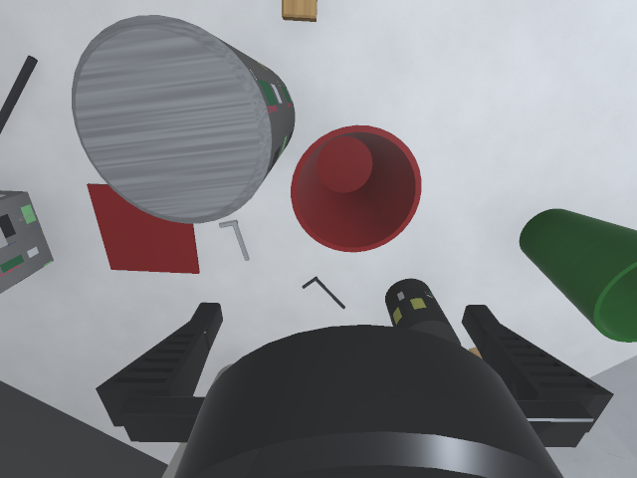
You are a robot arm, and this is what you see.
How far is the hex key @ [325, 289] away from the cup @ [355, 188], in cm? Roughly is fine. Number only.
10
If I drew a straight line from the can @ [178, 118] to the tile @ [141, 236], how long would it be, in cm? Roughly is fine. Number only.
18
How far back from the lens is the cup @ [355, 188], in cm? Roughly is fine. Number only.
23
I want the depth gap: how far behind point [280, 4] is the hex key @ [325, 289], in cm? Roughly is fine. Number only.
9
